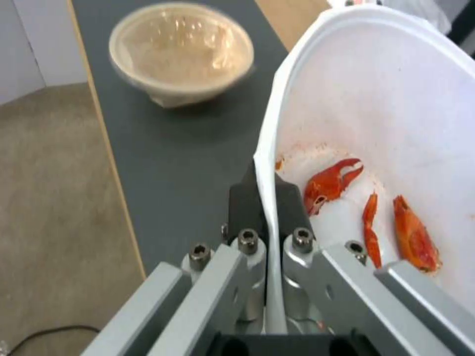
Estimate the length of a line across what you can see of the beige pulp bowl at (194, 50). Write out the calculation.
True size ≈ 21.4 cm
Endpoints: (113, 65), (250, 40)
Size in pixels = √((250 - 113)² + (65 - 40)²) = 139 px
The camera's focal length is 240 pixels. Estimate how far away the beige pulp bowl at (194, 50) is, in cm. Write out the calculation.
Depth = focal length · true size / size in pixels = 240 · 21.4 / 139 = 36.9 cm
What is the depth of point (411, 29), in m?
0.16
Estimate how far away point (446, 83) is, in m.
0.17
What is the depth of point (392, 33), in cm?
16.2
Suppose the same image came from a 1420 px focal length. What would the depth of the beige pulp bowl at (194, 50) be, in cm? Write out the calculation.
Depth = focal length · true size / size in pixels = 1420 · 21.4 / 139 = 218.6 cm
